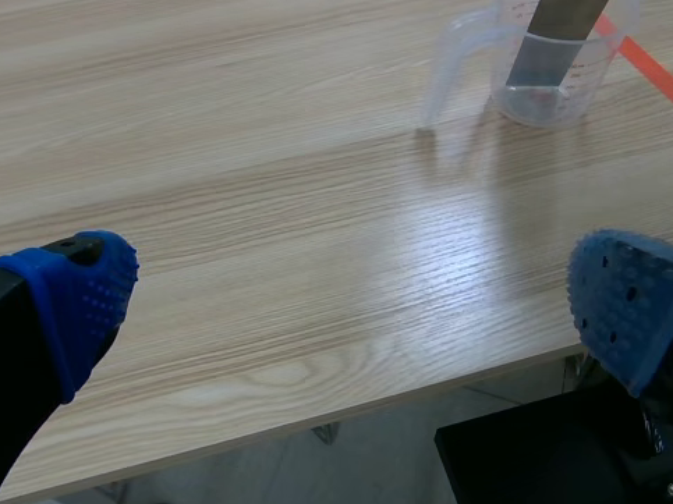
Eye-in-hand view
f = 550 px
Prompt: The spot at x=233, y=347 is how far from the spot at x=298, y=249? In centimetres, please. Use a full sentence.
Response: Going straight from the spot at x=298, y=249 to the spot at x=233, y=347 covers 8.0 centimeters.

Prompt: How far back from the spot at x=70, y=380 is the spot at x=233, y=347 along the optical axis? In centimetres, please. Use a full sentence.
Response: The camera's distance to the spot at x=233, y=347 is greater than its distance to the spot at x=70, y=380 by 23.8 centimeters.

Prompt: How far is the spot at x=298, y=249 from where the picture was taken? In centimetres, please. Use a full sentence.
Response: The range from the camera to the spot at x=298, y=249 is 37.1 centimeters.

Prompt: Camera-to-spot at x=386, y=209 range? In centimetres, please. Use a full sentence.
Response: Measured from the camera, the spot at x=386, y=209 is 38.8 centimeters away.

